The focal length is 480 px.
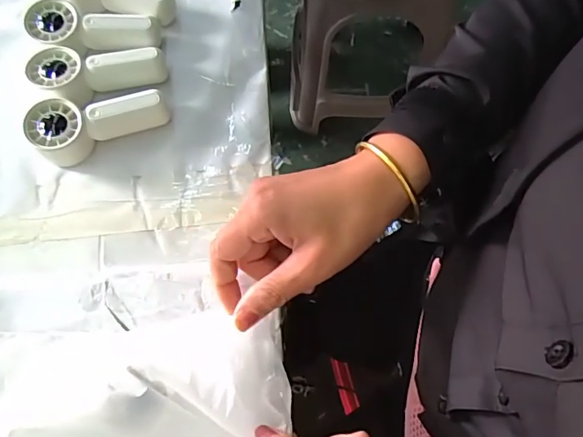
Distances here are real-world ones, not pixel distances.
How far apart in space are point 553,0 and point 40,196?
400mm

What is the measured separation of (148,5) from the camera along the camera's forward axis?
433mm

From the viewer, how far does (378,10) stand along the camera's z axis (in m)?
0.895

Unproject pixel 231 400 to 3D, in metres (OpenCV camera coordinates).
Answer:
(-0.037, 0.112, 0.297)

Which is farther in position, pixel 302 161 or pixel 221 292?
pixel 302 161

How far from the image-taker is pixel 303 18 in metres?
1.213

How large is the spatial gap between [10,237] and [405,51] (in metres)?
1.157

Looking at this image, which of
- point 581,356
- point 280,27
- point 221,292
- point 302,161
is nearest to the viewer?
point 581,356

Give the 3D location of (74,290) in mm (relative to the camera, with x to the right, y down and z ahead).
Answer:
(-163, 54, 363)

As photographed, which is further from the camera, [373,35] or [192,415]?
[373,35]

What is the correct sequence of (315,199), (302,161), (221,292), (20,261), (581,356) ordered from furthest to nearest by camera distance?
(302,161), (20,261), (221,292), (315,199), (581,356)

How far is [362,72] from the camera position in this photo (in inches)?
50.21

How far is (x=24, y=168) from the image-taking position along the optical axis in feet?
1.308

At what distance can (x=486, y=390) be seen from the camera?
0.286 meters

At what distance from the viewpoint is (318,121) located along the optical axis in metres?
1.183

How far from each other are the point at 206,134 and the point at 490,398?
0.950 feet

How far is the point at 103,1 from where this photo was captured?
43.8 centimetres

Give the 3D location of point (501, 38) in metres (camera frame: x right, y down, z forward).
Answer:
(0.137, -0.117, 0.315)

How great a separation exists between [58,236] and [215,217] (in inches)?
4.87

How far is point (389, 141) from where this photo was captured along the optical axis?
30.6 cm

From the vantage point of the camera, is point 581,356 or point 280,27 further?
point 280,27

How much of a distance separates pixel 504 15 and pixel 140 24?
11.51 inches

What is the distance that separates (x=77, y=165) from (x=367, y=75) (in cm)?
101.4
